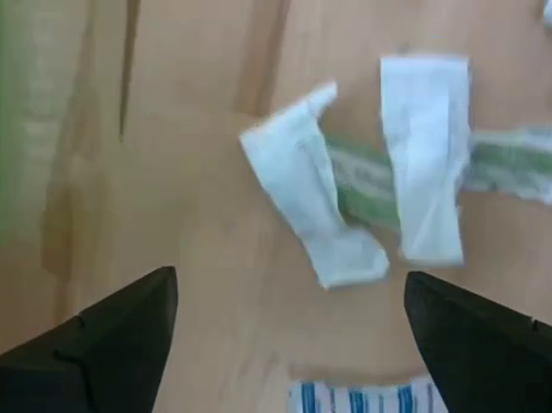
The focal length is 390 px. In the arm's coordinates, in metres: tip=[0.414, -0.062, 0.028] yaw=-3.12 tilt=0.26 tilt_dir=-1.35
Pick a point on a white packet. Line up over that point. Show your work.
White packet: pixel (284, 144)
Where the gripper would land: (294, 275)
Gap right in the image ≈ -0.003 m
Gap up in the image ≈ 0.040 m
Image right, in the arm's axes = (cos(yaw), sin(yaw)) = (cos(-3.12), sin(-3.12)) = (-1.000, -0.022)
Image up, in the arm's axes = (-sin(yaw), cos(yaw)) = (0.022, -1.000)
Move = gap right * image right + gap up * image up = -0.003 * (-1.000, -0.022) + 0.040 * (0.022, -1.000) = (0.004, -0.040) m
New position = tip + move = (0.414, -0.062) + (0.004, -0.040) = (0.418, -0.102) m
Distance to move = sqrt(0.004^2 + (-0.040)^2) = 0.040 m
Lined up already (within 0.02 m)? 0.040 >= 0.02, so no
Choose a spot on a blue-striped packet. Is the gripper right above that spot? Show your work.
Blue-striped packet: pixel (404, 407)
Where the gripper would land: (294, 275)
Gap right in the image ≈ 0.036 m
Gap up in the image ≈ -0.045 m
Image right, in the arm's axes = (cos(yaw), sin(yaw)) = (cos(-3.12), sin(-3.12)) = (-1.000, -0.022)
Image up, in the arm's axes = (-sin(yaw), cos(yaw)) = (0.022, -1.000)
Move = gap right * image right + gap up * image up = 0.036 * (-1.000, -0.022) + (-0.045) * (0.022, -1.000) = (-0.037, 0.044) m
New position = tip + move = (0.414, -0.062) + (-0.037, 0.044) = (0.377, -0.018) m
Distance to move = sqrt((-0.037)^2 + 0.044^2) = 0.057 m
Lined up (within 0.02 m)? 0.057 >= 0.02, so no
